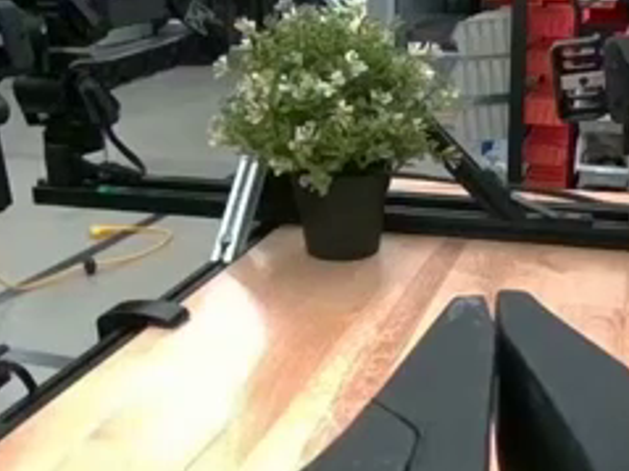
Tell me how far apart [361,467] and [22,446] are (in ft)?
1.52

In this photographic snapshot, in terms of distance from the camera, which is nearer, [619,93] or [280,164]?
[619,93]

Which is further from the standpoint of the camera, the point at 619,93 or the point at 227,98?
the point at 227,98

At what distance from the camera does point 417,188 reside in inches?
34.69

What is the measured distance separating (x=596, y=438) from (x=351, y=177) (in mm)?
636

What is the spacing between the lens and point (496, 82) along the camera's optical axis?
3.41 meters

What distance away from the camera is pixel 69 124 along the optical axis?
0.90 metres

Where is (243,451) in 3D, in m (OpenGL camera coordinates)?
(-0.036, -0.115, -0.471)

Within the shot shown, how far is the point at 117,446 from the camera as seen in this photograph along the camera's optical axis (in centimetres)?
48.3

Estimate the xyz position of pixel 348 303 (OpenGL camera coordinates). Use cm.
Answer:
(2.8, -5.1, -65.3)

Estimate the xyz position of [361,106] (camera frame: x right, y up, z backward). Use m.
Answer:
(0.037, 0.096, -0.631)

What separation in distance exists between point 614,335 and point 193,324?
299mm

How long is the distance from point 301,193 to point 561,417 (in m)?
0.66

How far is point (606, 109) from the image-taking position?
1.920 ft

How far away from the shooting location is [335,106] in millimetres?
618

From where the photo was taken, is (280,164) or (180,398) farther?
(280,164)

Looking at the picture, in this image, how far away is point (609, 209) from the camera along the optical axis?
0.80 meters

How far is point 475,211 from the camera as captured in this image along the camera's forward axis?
816 mm

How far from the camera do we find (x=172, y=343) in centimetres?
60.2

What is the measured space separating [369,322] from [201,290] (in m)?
0.15

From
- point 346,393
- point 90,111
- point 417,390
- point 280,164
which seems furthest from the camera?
point 90,111

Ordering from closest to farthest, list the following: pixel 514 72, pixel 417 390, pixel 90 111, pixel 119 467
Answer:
1. pixel 417 390
2. pixel 119 467
3. pixel 90 111
4. pixel 514 72

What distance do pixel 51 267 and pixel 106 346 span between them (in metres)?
2.63
